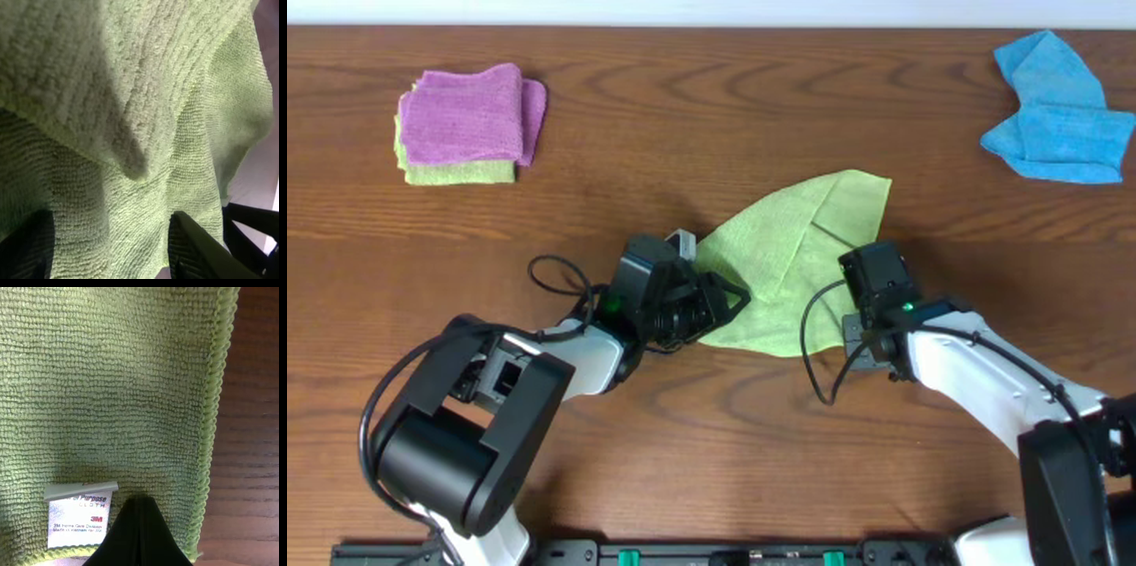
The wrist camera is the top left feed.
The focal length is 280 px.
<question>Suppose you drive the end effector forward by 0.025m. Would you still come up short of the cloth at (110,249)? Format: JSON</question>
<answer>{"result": false}</answer>
